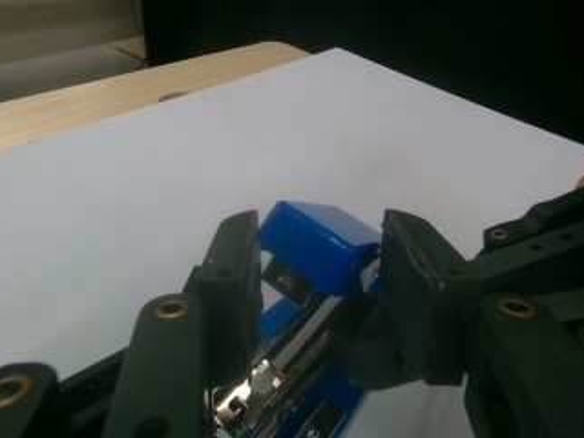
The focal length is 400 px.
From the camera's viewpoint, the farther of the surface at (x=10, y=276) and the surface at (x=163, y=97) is the surface at (x=163, y=97).
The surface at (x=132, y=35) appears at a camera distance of 57.2 inches.
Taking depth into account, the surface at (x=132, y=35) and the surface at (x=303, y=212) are 63.9 inches apart.
